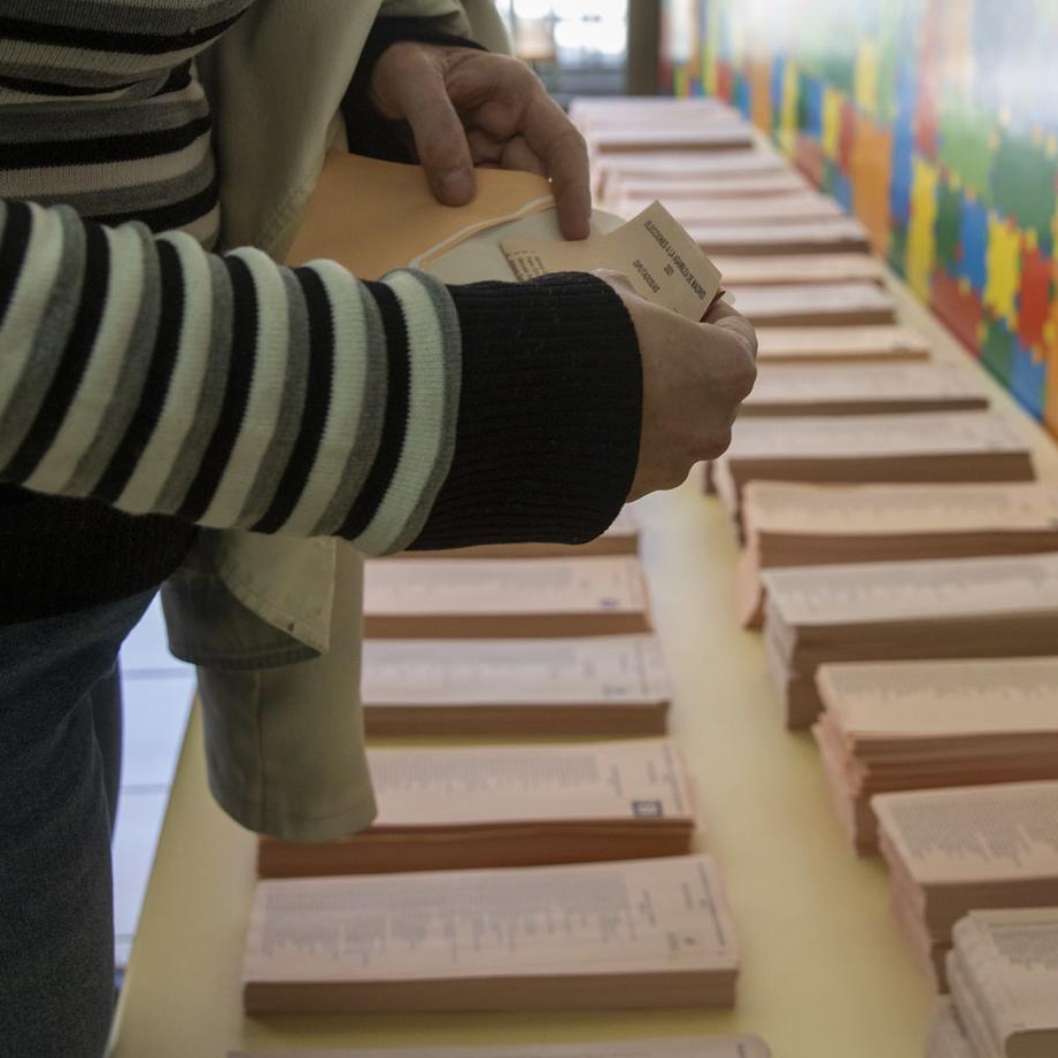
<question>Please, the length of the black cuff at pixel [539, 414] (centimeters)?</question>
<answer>9.0 cm</answer>
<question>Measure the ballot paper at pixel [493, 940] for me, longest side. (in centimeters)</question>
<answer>22.3 cm</answer>
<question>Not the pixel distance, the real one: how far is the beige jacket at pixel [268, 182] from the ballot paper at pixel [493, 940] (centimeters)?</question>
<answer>37.9 cm</answer>
